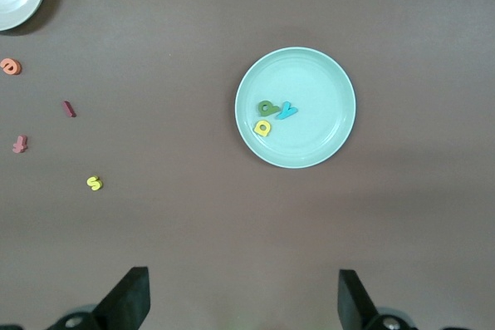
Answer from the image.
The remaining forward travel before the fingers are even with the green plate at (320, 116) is 40.2 cm.
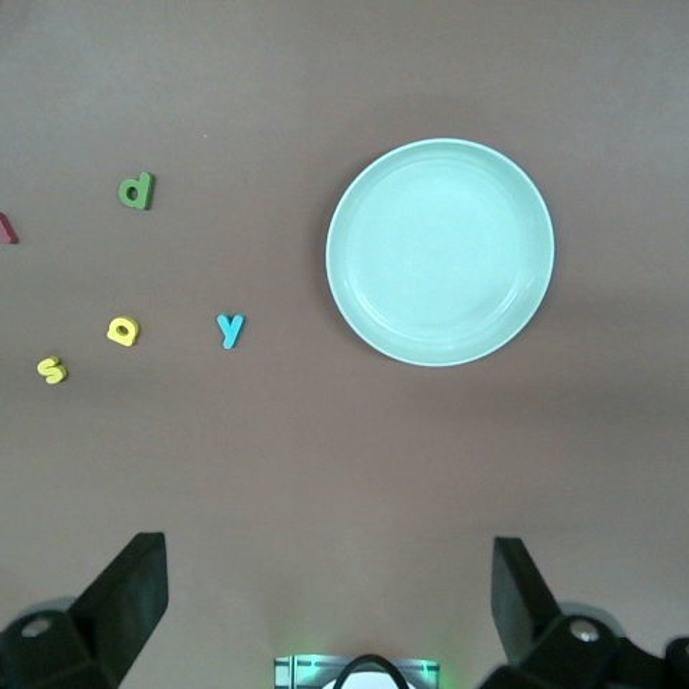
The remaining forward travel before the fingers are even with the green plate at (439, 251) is 35.4 cm.
